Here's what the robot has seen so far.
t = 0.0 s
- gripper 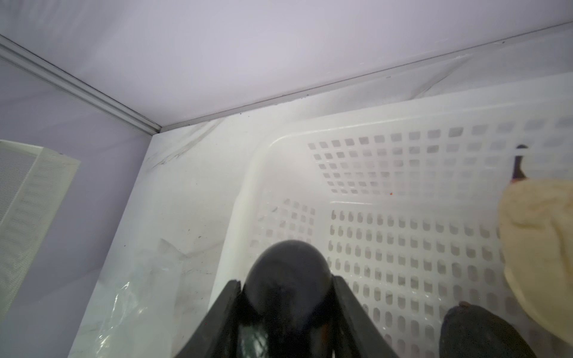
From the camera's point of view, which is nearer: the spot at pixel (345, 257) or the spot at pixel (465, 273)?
The spot at pixel (465, 273).
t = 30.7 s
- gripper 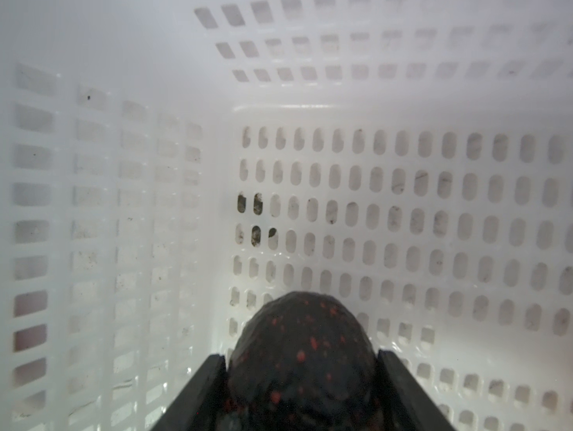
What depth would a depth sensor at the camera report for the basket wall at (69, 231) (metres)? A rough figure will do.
Approximately 0.09 m.
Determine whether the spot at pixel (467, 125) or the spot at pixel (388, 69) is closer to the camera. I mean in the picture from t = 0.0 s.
The spot at pixel (467, 125).
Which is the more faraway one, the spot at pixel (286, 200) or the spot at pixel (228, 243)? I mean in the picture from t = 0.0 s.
The spot at pixel (286, 200).
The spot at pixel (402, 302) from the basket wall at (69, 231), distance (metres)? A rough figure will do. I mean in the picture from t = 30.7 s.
Approximately 0.13 m.
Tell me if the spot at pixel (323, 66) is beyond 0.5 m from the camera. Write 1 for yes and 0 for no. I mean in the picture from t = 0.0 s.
0
